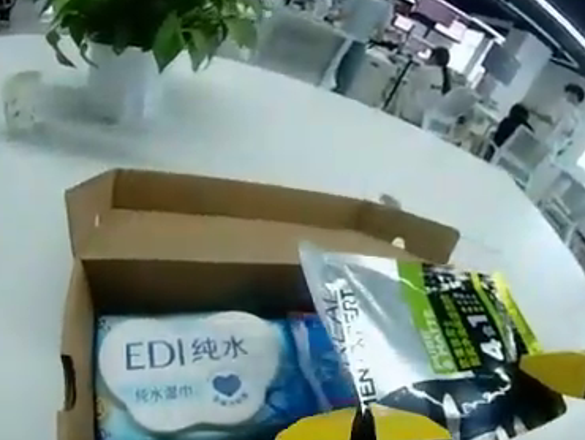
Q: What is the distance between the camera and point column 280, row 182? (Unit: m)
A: 0.472m
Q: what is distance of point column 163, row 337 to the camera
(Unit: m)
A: 0.181m
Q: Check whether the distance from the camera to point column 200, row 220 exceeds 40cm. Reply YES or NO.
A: NO
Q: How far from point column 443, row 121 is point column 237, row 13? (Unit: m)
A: 2.724m
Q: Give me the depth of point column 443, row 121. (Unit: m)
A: 2.709m
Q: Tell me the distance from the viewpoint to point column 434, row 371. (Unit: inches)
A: 5.3in
